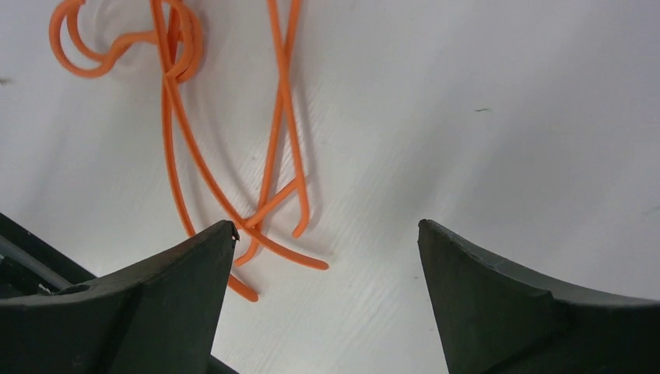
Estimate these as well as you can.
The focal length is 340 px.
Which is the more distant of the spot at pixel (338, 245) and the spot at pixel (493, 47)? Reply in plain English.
In terms of distance to the camera, between the spot at pixel (338, 245) and the spot at pixel (493, 47) the larger belongs to the spot at pixel (338, 245).
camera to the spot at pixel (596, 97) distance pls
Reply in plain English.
The camera sees the spot at pixel (596, 97) at a depth of 22.7 cm.
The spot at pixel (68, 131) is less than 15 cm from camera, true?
nope
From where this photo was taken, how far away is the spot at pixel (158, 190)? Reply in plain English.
From the viewpoint of this photo, the spot at pixel (158, 190) is 30.0 cm away.
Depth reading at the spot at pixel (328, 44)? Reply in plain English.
The camera is separated from the spot at pixel (328, 44) by 25.4 cm.
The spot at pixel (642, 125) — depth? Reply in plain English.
Along the camera's viewing axis, the spot at pixel (642, 125) is 22.5 cm out.
